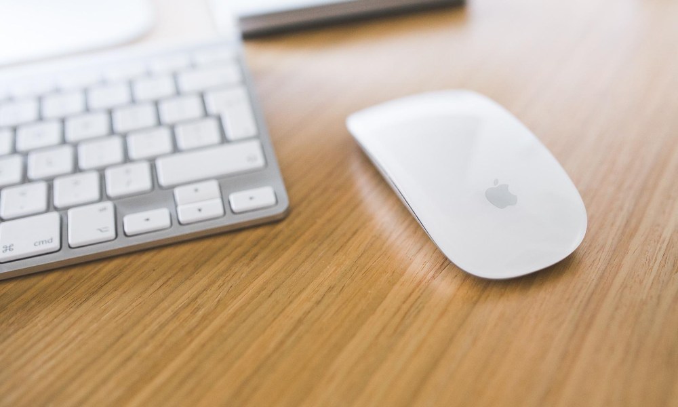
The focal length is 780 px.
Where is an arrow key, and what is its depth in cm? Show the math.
Position in the image: (146, 222)
Opposite edges: (123, 226), (169, 217)
Apparent span = sqrt((169 - 123)^2 + (226 - 217)^2) = 47 px
Real span ≈ 1.6 cm
Distance = focal length * real span / apparent span = 780 * 1.6 / 47 = 26.6 cm
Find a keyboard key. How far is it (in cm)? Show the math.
Position in the image: (209, 163)
Opposite edges: (158, 172), (262, 153)
Apparent span = sqrt((262 - 158)^2 + (172 - 153)^2) = 106 px
Real span ≈ 3.9 cm
Distance = focal length * real span / apparent span = 780 * 3.9 / 106 = 28.7 cm
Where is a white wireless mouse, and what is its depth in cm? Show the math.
Position in the image: (474, 182)
Opposite edges: (375, 106), (570, 253)
Apparent span = sqrt((570 - 375)^2 + (253 - 106)^2) = 244 px
Real span ≈ 8.5 cm
Distance = focal length * real span / apparent span = 780 * 8.5 / 244 = 27.2 cm
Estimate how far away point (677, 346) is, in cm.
23.7
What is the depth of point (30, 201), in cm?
27.7
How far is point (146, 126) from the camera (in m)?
0.30
